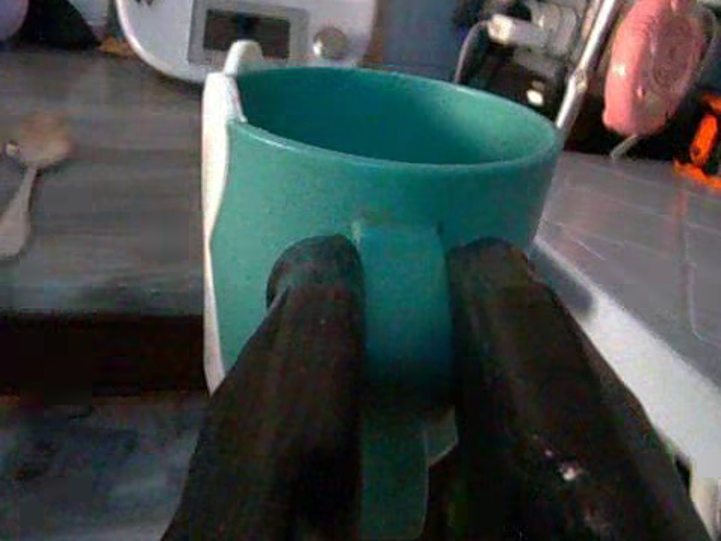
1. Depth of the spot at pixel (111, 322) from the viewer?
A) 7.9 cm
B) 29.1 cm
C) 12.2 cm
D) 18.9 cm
B
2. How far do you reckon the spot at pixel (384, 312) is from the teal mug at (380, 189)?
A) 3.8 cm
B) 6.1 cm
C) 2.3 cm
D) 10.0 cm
C
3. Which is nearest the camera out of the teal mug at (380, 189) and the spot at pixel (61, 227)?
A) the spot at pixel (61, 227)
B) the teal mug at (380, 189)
B
